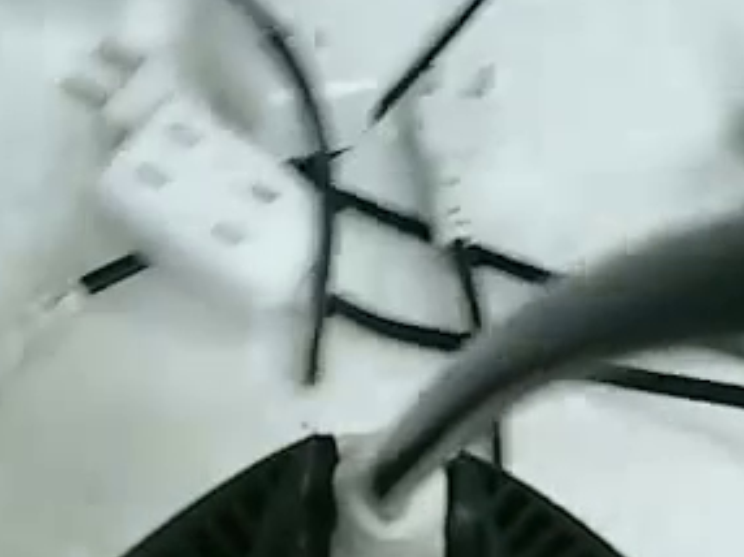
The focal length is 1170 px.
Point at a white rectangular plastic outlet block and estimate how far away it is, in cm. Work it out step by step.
Pixel: (214, 209)
Opposite edges: (123, 141), (304, 277)
Apparent span = sqrt((304 - 123)**2 + (277 - 141)**2) = 226 px
Physical span ~ 4.9 cm
Distance from the camera = focal length * physical span / apparent span = 1170 * 4.9 / 226 = 25.4 cm
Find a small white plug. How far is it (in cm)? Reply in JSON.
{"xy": [386, 547], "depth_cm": 11.9}
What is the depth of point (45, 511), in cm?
24.2
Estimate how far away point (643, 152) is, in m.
0.29
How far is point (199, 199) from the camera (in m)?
0.25
